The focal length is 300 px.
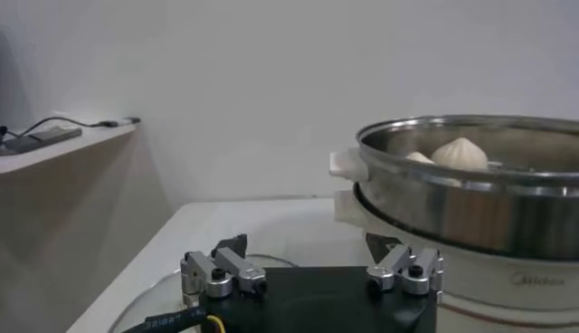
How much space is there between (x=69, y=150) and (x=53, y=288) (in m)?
0.625

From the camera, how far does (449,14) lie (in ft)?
1.952

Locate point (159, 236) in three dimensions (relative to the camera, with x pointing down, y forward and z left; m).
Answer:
(0.138, 0.607, 0.272)

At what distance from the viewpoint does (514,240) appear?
9.31 inches

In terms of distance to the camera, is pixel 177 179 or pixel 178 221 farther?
pixel 177 179

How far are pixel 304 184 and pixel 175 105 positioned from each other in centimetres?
35.7

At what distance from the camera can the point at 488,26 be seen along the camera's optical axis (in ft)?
1.959

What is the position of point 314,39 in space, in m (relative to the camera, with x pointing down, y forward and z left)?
(-0.276, 0.630, -0.047)

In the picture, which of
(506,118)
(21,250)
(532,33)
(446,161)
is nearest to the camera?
(446,161)

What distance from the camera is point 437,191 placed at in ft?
0.838

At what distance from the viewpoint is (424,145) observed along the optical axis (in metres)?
0.463

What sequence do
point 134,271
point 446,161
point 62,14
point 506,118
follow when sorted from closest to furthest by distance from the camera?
point 446,161 < point 506,118 < point 134,271 < point 62,14

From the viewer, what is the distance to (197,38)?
0.645 meters

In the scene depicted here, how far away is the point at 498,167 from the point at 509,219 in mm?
240

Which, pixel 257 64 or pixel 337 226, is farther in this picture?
pixel 257 64

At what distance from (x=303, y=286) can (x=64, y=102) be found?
80.8cm

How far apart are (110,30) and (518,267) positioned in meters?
0.813

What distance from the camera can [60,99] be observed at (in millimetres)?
705

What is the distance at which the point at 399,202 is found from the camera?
291 millimetres

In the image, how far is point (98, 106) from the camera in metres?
0.705

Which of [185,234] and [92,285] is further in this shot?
[92,285]

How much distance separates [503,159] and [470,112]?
0.257m

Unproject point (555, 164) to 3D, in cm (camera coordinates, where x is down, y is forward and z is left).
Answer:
(-0.7, 39.3, -35.1)
